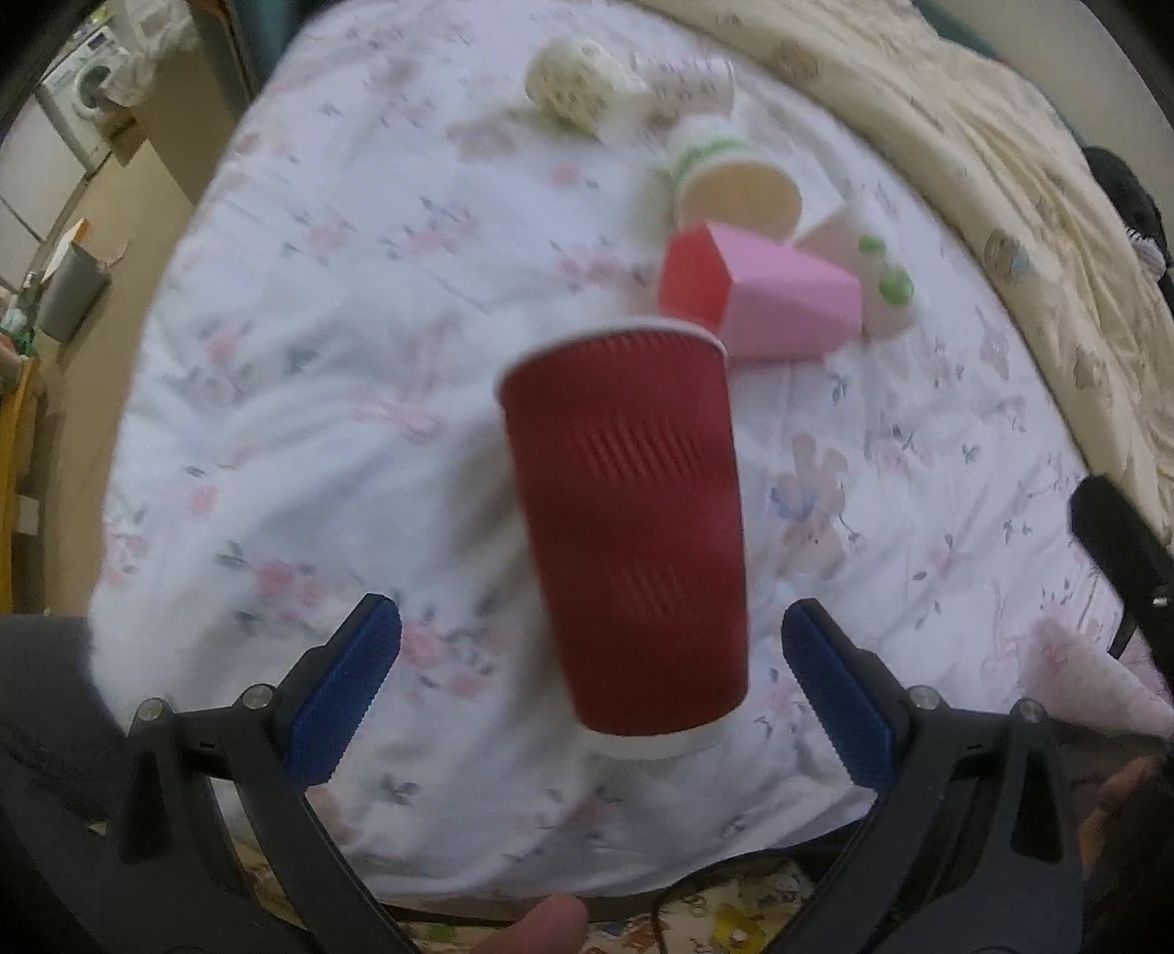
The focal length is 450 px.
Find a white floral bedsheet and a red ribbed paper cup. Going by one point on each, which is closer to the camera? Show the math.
White floral bedsheet: pixel (393, 227), depth: about 21.0 cm
Red ribbed paper cup: pixel (617, 419), depth: about 12.5 cm
Depths: 12.5 < 21.0
Answer: red ribbed paper cup
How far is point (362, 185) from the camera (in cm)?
21.4
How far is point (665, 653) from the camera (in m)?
0.122
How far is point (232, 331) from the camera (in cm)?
17.7
